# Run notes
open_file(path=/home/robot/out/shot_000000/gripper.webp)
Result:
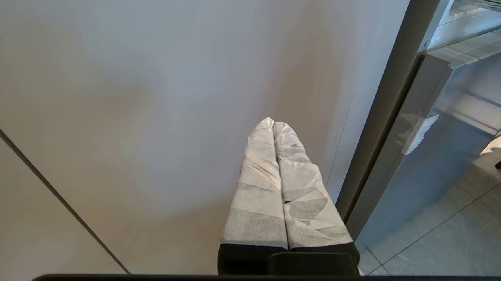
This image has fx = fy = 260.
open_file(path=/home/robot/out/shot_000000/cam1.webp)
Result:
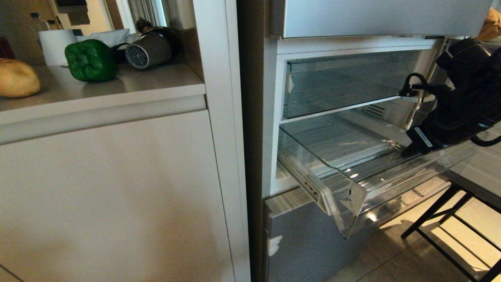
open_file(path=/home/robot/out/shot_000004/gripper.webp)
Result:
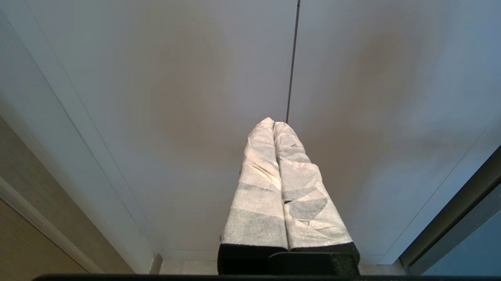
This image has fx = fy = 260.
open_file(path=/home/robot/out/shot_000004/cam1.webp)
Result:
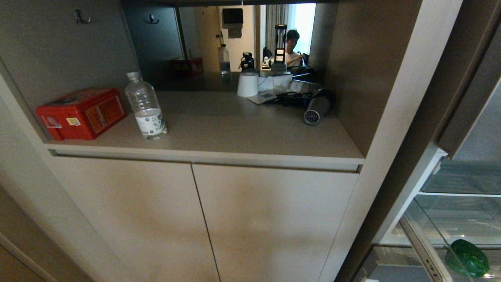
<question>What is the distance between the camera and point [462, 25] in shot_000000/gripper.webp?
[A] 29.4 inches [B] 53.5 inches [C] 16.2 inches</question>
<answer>[C]</answer>
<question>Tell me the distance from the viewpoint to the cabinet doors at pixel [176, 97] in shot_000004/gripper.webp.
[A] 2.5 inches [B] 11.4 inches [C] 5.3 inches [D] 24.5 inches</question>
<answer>[D]</answer>
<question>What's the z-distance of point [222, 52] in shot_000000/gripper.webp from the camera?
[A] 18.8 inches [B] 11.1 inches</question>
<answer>[B]</answer>
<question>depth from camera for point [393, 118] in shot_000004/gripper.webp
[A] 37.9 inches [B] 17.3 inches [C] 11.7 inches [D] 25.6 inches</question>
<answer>[D]</answer>
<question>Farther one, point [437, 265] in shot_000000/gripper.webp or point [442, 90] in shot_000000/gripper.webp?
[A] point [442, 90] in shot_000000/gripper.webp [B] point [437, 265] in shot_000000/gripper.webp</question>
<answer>[B]</answer>
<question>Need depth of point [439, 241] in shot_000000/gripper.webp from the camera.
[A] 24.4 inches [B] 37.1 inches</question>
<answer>[B]</answer>
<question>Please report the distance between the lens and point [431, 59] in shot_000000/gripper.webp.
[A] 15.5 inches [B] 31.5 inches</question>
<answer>[A]</answer>
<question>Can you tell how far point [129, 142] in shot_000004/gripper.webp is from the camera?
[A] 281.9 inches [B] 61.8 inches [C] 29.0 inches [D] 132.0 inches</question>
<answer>[C]</answer>
